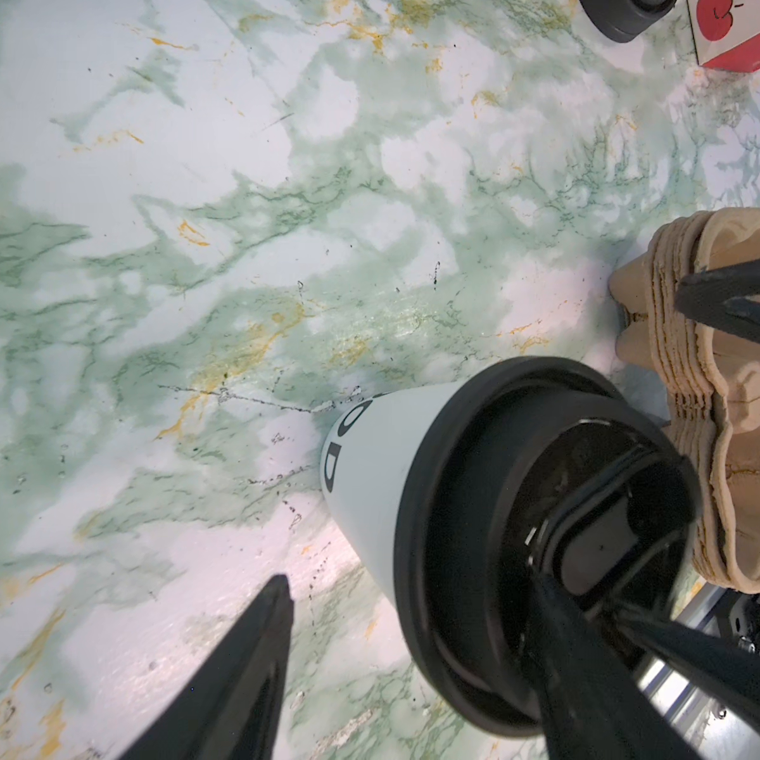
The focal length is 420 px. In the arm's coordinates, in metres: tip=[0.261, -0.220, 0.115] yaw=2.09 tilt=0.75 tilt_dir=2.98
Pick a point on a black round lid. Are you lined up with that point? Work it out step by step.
Black round lid: at (496, 526)
Spot straight below the gripper: (400, 597)
Offset right in the image ≈ 0.014 m
Offset up in the image ≈ 0.016 m
Image right, in the arm's axes = (cos(yaw), sin(yaw)) = (cos(2.09), sin(2.09)) = (-0.496, 0.868)
Image up, in the arm's axes = (-sin(yaw), cos(yaw)) = (-0.868, -0.496)
Move = offset right × image right + offset up × image up = 0.014 × (-0.496, 0.868) + 0.016 × (-0.868, -0.496) = (-0.021, 0.004) m
Goal = tip + move = (0.261, -0.220) + (-0.021, 0.004) = (0.240, -0.216) m
Distance to move = √((-0.021)² + 0.004²) = 0.021 m
Lined up (within 0.02 m)? 0.021 ≥ 0.02, so no
